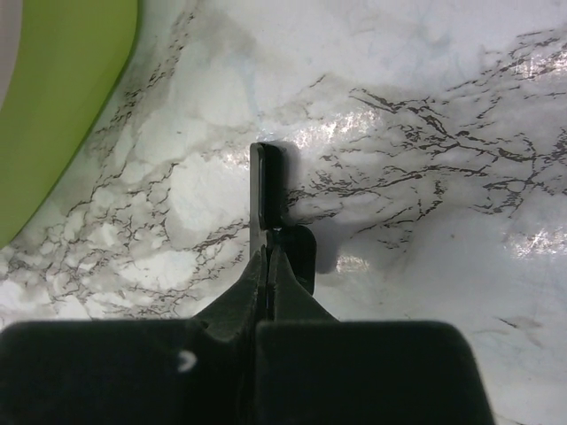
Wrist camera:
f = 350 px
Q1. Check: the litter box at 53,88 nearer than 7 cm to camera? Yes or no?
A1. no

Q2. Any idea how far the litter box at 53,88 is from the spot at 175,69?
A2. roughly 5.7 cm

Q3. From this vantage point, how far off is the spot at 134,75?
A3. roughly 19.4 cm

